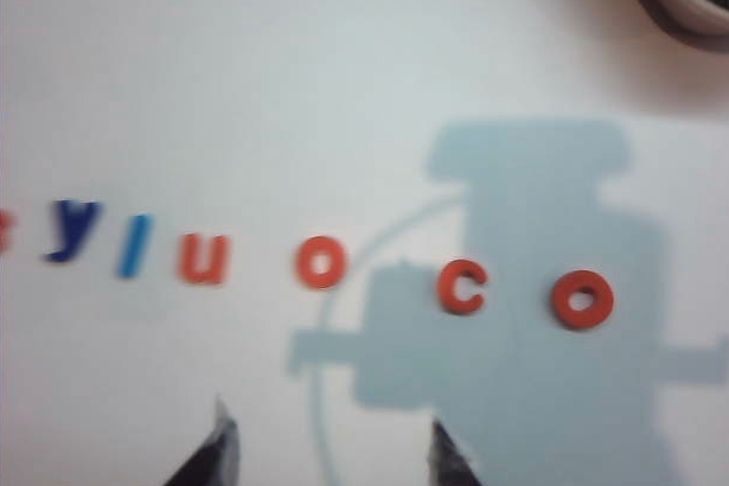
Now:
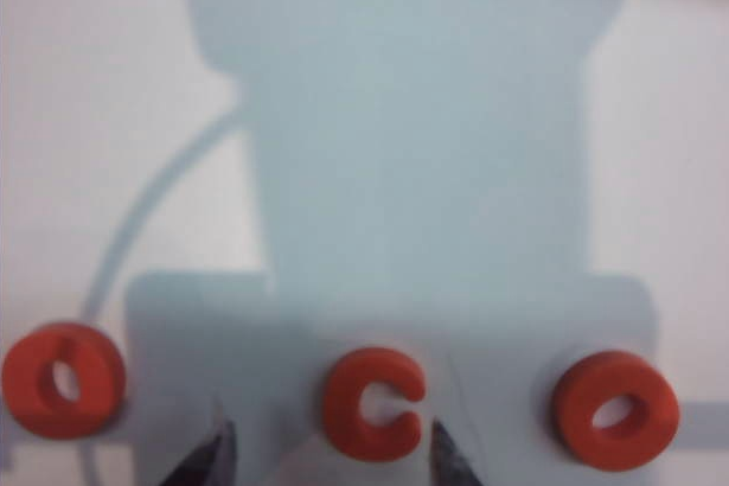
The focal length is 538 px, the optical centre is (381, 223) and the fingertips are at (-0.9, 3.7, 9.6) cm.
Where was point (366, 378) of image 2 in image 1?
[458, 273]
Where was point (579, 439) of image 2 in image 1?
[560, 309]
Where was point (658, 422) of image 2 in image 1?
[601, 301]
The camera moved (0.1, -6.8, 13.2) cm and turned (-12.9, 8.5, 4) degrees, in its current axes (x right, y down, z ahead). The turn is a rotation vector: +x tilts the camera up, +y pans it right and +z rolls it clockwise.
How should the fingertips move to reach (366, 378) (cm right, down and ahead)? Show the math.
In image 1: (458, 273)
Lens distortion: small
With the camera's turn undone = (458, 273) rotated by (12.9, -8.5, -4) degrees = (377, 149)
Parallax in y = 149 - 378 = -229 px
Pixels from centre = 149 - 223 = -74 px
Depth = (focal length * move down - pixels from centre * move ahead) / parallax = (538 * (-6.8) - (-74) * 13.2) / (-229) = (-3658.4 - (-976.8)) / (-229) = -2681.6 / (-229) = 11.7 cm
Right of the camera = (x - centre x) * depth / focal length = (366 - 381) * 11.7 / 538 = -0.3 cm
Down from the camera = (y - centre y) * depth / focal length = (378 - 223) * 11.7 / 538 = 3.4 cm
From the fingertips = (right, down, depth) - fingertips = (-0.3, 3.4, 11.7) - (-0.9, 3.7, 9.6) = (0.6, -0.3, 2.1) cm
Between the fingers? no
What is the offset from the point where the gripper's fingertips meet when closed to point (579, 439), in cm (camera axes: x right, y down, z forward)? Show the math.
In image 1: (560, 309)
Lens distortion: small
With the camera's turn undone = (560, 309) rotated by (12.9, -8.5, -4) degrees = (475, 177)
Parallax in y = 177 - 439 = -262 px
Pixels from centre = 177 - 223 = -46 px
Depth = (focal length * move down - pixels from centre * move ahead) / parallax = (538 * (-6.8) - (-46) * 13.2) / (-262) = (-3658.4 - (-607.2)) / (-262) = -3051.2 / (-262) = 11.6 cm
Right of the camera = (x - centre x) * depth / focal length = (579 - 381) * 11.6 / 538 = 4.3 cm
Down from the camera = (y - centre y) * depth / focal length = (439 - 223) * 11.6 / 538 = 4.7 cm
From the fingertips = (right, down, depth) - fingertips = (4.3, 4.7, 11.6) - (-0.9, 3.7, 9.6) = (5.2, 1.0, 2.0) cm
Between the fingers? no
